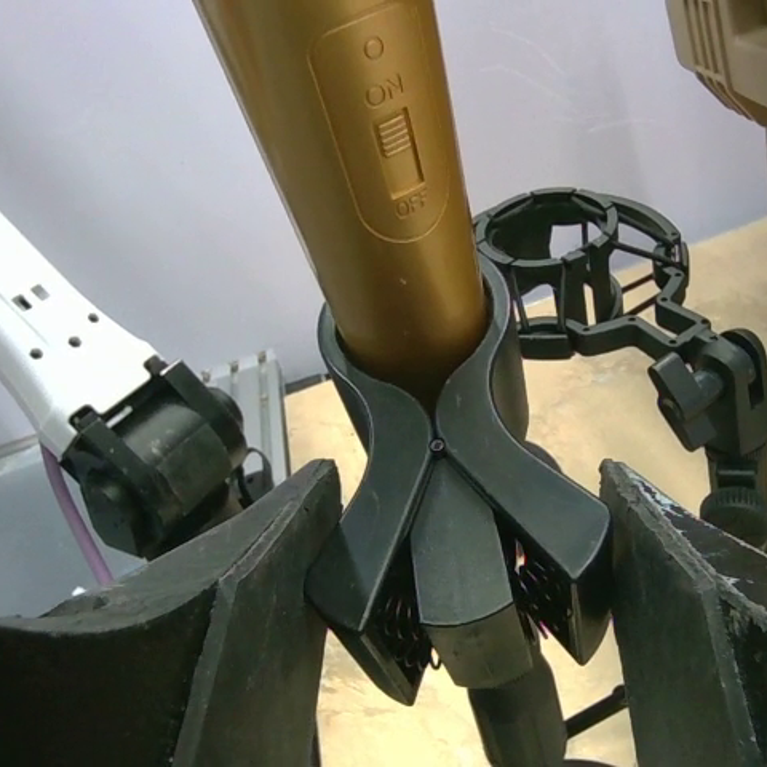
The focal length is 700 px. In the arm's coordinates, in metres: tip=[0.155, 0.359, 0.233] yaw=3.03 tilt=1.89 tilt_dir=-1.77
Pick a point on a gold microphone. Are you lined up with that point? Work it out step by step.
Gold microphone: at (334, 63)
Where the gripper would land if it went straight down: (467, 516)
Error right in the image ≈ 0.003 m
Error up in the image ≈ -0.006 m (measured in the arm's xy plane; from this camera angle, the point appears above the landing spot)
Image right, in the arm's axes = (cos(yaw), sin(yaw)) = (cos(3.03), sin(3.03)) = (-0.994, 0.111)
Image up, in the arm's axes = (-sin(yaw), cos(yaw)) = (-0.111, -0.994)
Move = error right × image right + error up × image up = 0.003 × (-0.994, 0.111) + (-0.006) × (-0.111, -0.994) = (-0.002, 0.006) m
New position = tip + move = (0.155, 0.359) + (-0.002, 0.006) = (0.153, 0.365) m
Length of the move = √((-0.002)² + 0.006²) = 0.006 m
Lined up (within 0.02 m)? 0.006 < 0.02, so yes
